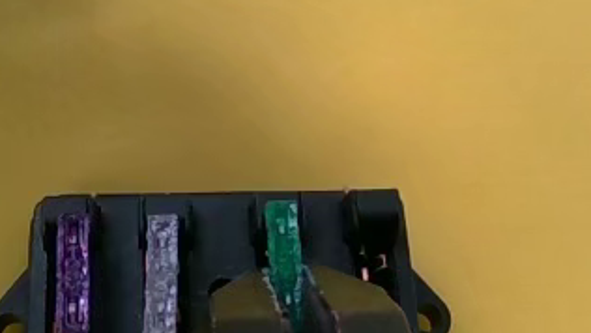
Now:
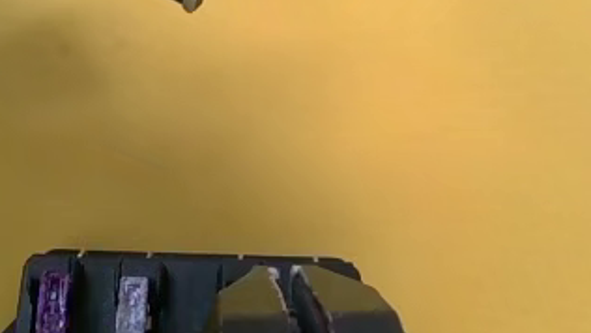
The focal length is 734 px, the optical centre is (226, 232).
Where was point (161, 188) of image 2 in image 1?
[173, 122]
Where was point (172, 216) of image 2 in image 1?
[185, 152]
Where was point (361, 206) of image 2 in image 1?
[389, 143]
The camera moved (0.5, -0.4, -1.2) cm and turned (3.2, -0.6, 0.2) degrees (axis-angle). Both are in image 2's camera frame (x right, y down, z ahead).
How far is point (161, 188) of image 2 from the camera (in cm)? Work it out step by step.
Match in image 1: (173, 122)
Lens distortion: small
Without the rotation = (173, 122) rotated by (-3.2, 0.6, -0.2) degrees = (181, 164)
Shift in y = 164 - 188 = -24 px
Pixels from centre = 164 - 232 = -68 px
Depth = (focal length * move down - pixels from centre * move ahead) / shift = (734 * (-0.4) - (-68) * (-1.2)) / (-24) = (-293.6 - 81.6) / (-24) = -375.2 / (-24) = 15.6 cm
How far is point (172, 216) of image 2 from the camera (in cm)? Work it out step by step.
Match in image 1: (185, 152)
Lens distortion: small
Without the rotation = (185, 152) rotated by (-3.2, 0.6, -0.2) degrees = (193, 193)
Shift in y = 193 - 216 = -23 px
Pixels from centre = 193 - 232 = -39 px
Depth = (focal length * move down - pixels from centre * move ahead) / shift = (734 * (-0.4) - (-39) * (-1.2)) / (-23) = (-293.6 - 46.8) / (-23) = -340.4 / (-23) = 14.8 cm
